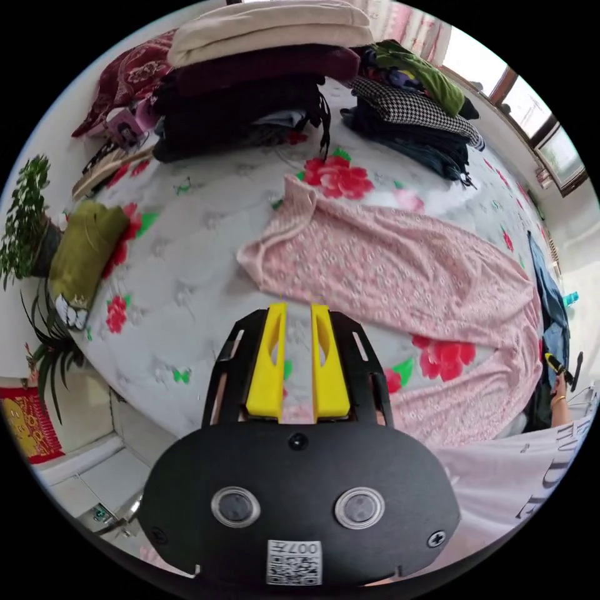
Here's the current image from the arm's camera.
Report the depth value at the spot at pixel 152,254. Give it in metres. 0.264
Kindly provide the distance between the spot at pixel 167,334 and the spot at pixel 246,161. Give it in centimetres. 38.7
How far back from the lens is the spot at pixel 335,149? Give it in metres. 0.319
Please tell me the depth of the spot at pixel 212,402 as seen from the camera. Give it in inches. 2.4
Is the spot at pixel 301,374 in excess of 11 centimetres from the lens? Yep.
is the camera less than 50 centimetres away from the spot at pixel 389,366 Yep.
